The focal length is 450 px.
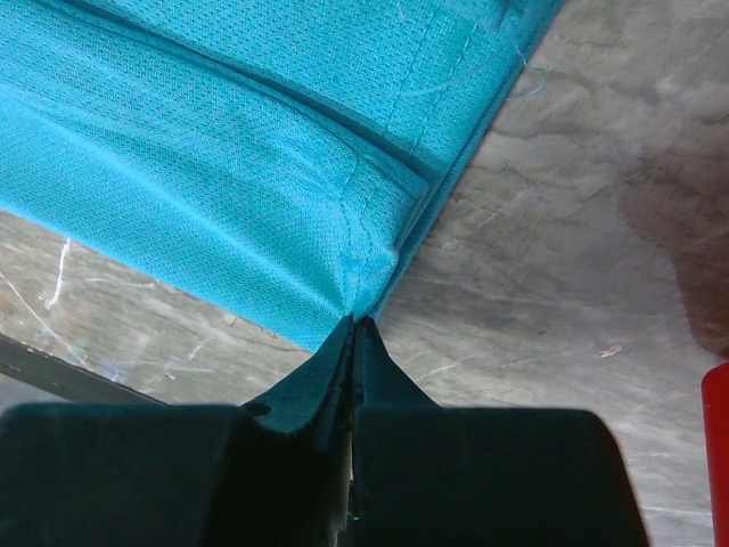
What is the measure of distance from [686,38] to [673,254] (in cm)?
5.1

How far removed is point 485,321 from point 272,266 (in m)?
0.071

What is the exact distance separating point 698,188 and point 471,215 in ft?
0.157

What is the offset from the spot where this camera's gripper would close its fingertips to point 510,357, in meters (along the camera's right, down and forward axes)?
(0.054, 0.012, 0.008)

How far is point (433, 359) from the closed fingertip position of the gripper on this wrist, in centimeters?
4.2

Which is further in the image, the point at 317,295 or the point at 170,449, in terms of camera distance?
the point at 317,295

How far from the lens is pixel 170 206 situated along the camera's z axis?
140 millimetres

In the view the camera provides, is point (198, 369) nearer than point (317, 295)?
No

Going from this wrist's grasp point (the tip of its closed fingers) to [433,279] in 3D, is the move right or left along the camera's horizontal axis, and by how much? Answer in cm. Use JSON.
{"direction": "right", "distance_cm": 2.4}

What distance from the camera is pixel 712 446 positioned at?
0.112m

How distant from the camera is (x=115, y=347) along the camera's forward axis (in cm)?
28.2

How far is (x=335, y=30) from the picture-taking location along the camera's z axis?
88mm

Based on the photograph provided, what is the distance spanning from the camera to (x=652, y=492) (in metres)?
0.211

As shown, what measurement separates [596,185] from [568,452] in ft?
0.262

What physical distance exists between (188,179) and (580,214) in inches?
4.10

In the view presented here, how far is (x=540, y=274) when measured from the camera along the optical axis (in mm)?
122

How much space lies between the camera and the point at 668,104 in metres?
0.080

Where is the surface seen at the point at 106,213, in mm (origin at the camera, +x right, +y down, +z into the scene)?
(-89, -19, 149)

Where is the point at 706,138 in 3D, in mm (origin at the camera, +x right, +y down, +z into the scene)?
(62, -25, 82)

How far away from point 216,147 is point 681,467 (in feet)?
0.701

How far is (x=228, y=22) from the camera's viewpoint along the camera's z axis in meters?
0.093

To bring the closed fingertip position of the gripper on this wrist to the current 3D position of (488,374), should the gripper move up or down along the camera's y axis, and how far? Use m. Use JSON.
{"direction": "down", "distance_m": 0.021}

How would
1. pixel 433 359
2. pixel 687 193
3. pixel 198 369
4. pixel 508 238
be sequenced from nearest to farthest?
pixel 687 193, pixel 508 238, pixel 433 359, pixel 198 369

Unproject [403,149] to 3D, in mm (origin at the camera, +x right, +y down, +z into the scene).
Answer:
(7, -28, 103)

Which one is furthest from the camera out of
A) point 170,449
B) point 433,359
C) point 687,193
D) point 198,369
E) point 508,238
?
point 198,369

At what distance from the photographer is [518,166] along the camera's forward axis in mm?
99

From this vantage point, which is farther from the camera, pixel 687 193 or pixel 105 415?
pixel 687 193
